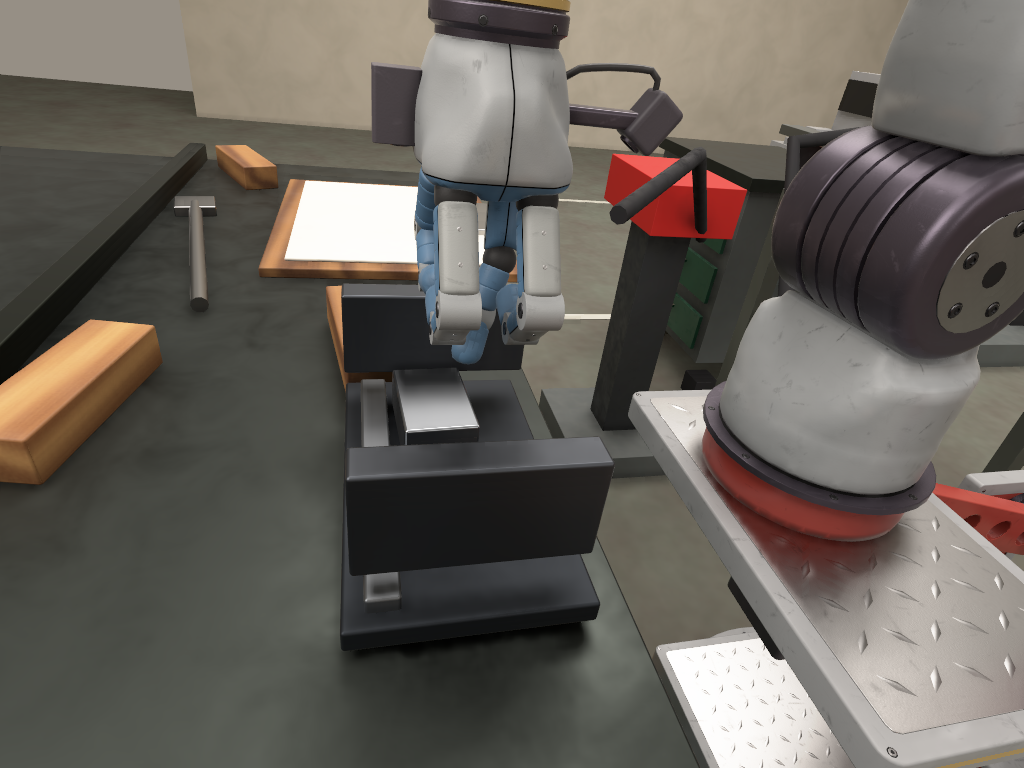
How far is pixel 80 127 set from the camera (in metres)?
4.73

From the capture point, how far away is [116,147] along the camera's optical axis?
4.33m

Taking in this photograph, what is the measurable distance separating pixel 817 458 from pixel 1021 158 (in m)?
0.21

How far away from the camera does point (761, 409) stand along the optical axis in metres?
0.43

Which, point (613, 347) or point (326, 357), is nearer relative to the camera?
point (326, 357)

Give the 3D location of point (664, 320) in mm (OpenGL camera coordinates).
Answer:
(427, 178, -1659)

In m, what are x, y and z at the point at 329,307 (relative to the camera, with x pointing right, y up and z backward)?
(-0.168, 0.070, -0.545)

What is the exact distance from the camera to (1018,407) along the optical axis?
245.1 centimetres

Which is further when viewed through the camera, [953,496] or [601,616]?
[953,496]

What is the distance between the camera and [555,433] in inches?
73.57

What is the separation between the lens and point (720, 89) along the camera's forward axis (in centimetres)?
652.4

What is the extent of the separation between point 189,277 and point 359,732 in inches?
20.88

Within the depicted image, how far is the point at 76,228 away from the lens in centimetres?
70.7

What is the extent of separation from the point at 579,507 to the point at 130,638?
0.733 ft

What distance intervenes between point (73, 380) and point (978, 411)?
2943 millimetres

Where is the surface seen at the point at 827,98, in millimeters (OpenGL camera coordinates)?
(3642, 3295, -6843)

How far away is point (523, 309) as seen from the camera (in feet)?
0.85

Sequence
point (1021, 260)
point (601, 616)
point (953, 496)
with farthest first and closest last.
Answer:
point (953, 496), point (1021, 260), point (601, 616)

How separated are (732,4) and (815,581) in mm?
7268

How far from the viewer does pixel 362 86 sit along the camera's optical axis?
5.76 m

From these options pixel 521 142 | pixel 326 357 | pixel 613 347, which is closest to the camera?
pixel 521 142

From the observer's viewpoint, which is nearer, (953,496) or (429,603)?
(429,603)

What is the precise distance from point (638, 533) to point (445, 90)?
1.49 m
